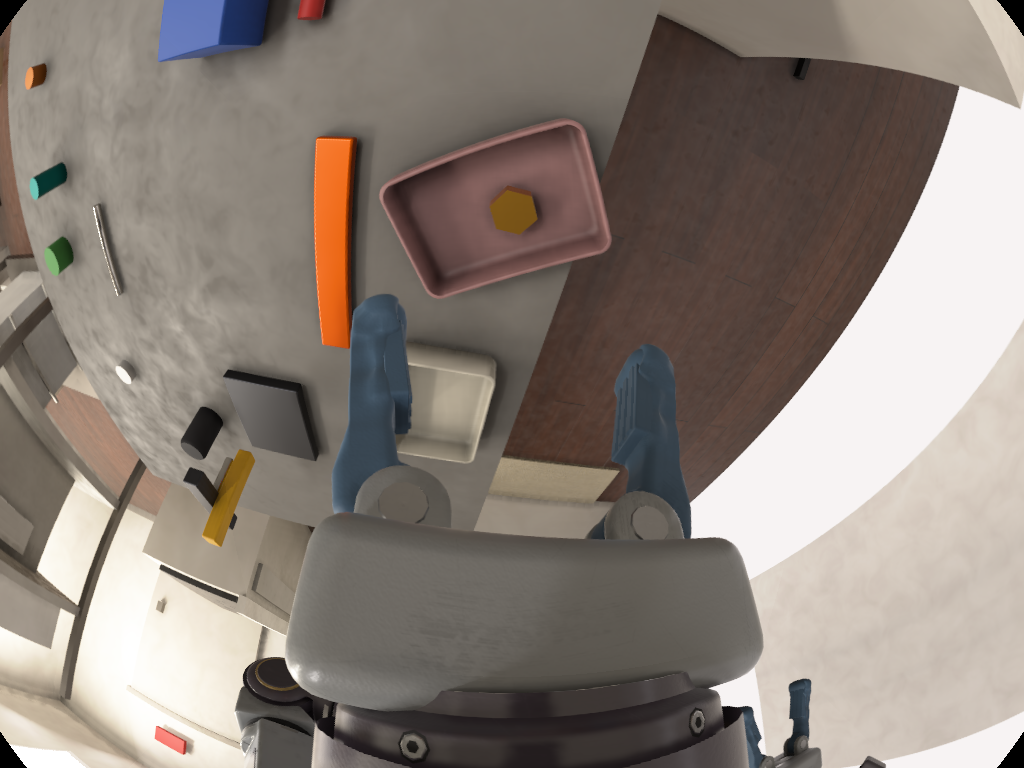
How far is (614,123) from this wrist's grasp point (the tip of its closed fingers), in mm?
181

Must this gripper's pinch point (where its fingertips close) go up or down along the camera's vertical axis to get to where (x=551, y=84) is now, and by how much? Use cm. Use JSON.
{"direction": "up", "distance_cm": 17.0}

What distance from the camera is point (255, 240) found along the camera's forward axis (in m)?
0.238

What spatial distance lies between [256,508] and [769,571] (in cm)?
569.0

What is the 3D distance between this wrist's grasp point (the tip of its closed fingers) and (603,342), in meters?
1.193

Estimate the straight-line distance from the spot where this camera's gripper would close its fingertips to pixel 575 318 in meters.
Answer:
1.113

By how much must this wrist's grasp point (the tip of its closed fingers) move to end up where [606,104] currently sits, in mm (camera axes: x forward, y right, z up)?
(62, 57, 163)

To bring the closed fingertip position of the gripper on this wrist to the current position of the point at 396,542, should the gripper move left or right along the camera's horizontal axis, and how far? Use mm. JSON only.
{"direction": "left", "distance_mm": 17}

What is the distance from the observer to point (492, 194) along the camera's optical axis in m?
0.227

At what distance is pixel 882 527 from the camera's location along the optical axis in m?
2.356

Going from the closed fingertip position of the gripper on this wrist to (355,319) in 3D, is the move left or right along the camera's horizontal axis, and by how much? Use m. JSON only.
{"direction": "left", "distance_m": 0.046}

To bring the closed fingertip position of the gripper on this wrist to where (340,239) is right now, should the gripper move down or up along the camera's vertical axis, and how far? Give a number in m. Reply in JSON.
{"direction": "up", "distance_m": 0.091}

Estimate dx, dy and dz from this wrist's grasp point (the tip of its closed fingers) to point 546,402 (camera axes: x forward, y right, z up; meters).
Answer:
(1.348, 0.134, -0.087)

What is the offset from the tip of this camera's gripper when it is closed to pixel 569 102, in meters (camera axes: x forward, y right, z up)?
(0.062, 0.034, 0.162)

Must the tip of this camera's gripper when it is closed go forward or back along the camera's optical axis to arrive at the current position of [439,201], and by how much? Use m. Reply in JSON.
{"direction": "forward", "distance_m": 0.107}

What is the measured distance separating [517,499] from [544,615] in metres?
1.998

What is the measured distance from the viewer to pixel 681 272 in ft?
3.499

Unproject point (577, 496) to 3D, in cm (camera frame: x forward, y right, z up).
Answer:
(196.5, 36.0, -61.8)

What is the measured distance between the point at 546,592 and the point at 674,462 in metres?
0.060

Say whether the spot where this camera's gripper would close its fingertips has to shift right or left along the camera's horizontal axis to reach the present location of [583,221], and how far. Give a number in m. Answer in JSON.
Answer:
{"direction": "right", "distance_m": 0.048}
